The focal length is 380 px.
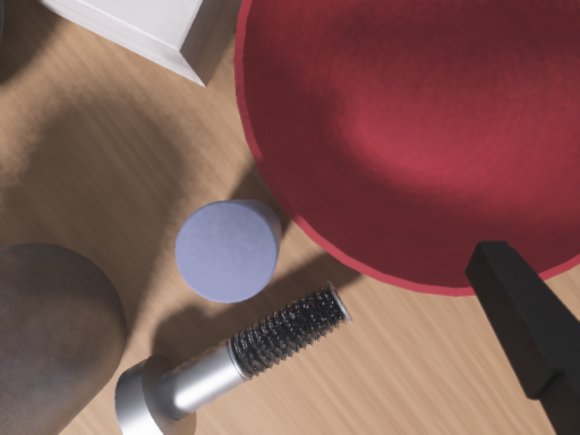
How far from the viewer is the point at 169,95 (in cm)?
17.2

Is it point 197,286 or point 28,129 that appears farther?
point 28,129

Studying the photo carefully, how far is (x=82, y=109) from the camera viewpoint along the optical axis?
0.172 m

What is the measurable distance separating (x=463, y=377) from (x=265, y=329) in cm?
10.0

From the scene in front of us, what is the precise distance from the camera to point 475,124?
169 mm

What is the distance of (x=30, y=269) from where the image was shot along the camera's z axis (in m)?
0.141

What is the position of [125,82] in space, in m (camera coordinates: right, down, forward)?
(-0.074, -0.061, 0.171)

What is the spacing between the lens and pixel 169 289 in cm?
17.6

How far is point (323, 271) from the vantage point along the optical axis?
176 millimetres

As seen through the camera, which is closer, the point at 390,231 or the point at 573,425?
the point at 573,425

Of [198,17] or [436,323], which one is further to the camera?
[436,323]

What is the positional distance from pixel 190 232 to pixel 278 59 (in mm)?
78

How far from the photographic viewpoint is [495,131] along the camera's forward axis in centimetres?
16.9

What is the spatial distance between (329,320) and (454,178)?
0.084 metres

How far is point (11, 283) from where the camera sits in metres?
0.126

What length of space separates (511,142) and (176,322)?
0.171 meters

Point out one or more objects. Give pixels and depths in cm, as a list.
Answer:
- cylinder [229, 249]: 11.4 cm
- bowl [418, 129]: 16.9 cm
- bolt [219, 367]: 15.0 cm

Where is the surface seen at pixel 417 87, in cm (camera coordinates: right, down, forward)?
(5.6, -5.7, 16.8)
